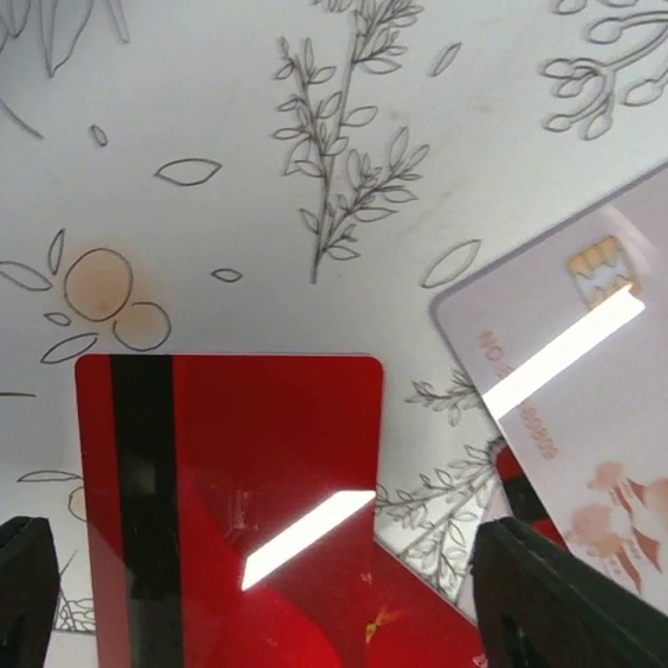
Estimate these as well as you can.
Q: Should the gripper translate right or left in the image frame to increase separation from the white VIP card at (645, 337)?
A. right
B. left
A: B
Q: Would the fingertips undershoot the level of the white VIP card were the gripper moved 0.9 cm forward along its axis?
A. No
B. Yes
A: B
